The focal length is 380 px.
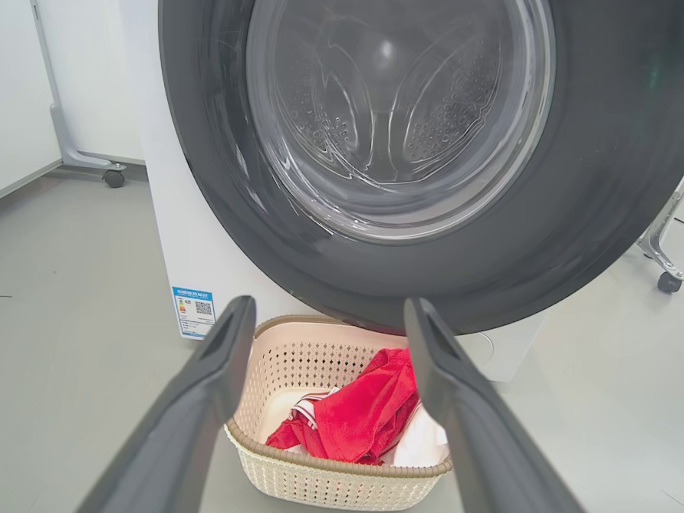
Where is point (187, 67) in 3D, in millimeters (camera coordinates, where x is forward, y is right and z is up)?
(378, -160, 195)

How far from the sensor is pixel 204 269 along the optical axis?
550 mm

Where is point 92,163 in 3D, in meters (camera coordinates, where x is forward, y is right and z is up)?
(1.072, -0.731, 0.271)

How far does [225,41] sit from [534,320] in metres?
0.522

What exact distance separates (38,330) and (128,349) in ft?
0.569

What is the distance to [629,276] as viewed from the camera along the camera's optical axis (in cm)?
100.5

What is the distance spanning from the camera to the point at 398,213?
45.7 cm

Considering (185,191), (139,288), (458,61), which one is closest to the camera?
(458,61)

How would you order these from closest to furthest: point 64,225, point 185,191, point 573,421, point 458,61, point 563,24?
point 563,24
point 458,61
point 185,191
point 573,421
point 64,225

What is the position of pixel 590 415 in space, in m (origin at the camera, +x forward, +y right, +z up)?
(0.615, 0.405, -0.259)

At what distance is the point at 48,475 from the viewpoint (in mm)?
451

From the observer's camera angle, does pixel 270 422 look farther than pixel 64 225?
No

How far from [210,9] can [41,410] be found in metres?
0.575

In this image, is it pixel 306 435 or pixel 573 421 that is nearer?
pixel 306 435

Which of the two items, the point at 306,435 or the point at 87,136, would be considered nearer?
the point at 306,435

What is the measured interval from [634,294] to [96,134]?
148.9 centimetres

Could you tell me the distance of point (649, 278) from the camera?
1004mm

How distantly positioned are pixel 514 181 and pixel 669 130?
14.1cm

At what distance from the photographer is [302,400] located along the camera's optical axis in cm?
52.3

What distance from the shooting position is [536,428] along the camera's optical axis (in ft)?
1.900

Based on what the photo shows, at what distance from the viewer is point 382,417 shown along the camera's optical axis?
44.4 centimetres

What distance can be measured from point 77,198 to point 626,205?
1218 mm

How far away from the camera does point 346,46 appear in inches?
15.92
